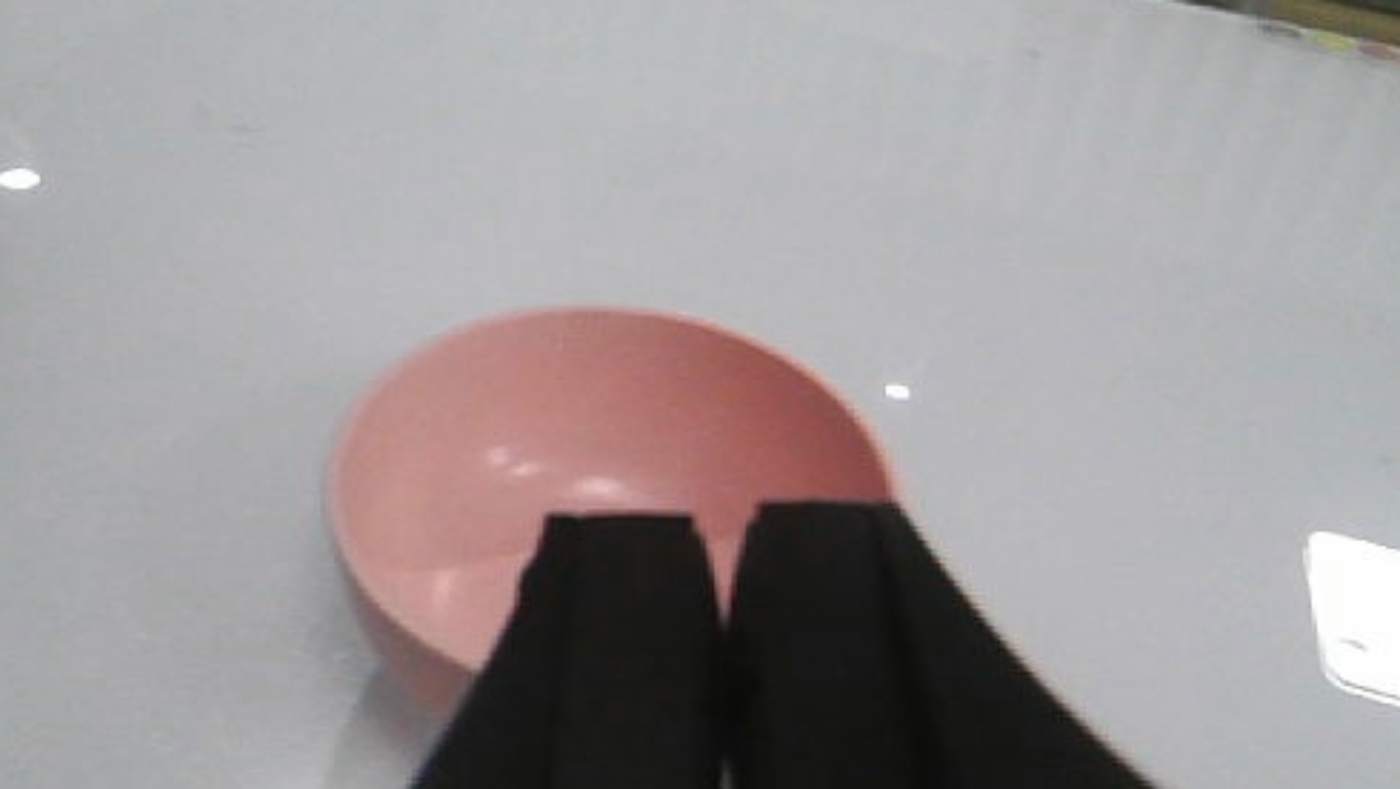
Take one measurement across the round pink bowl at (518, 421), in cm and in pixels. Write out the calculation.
Physical size ≈ 13.2 cm
Edge pixels: (336, 532), (836, 400)
Apparent size = √((836 − 336)² + (532 − 400)²) = 517 px
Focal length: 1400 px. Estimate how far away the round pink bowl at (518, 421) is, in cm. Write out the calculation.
Distance = focal length × physical size ÷ apparent size = 1400 × 13.2 ÷ 517 = 35.7 cm
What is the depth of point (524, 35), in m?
0.68
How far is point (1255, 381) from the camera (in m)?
0.51
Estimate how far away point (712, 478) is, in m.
0.38
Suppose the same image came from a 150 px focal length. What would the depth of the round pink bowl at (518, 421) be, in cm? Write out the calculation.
Distance = focal length × physical size ÷ apparent size = 150 × 13.2 ÷ 517 = 3.8 cm
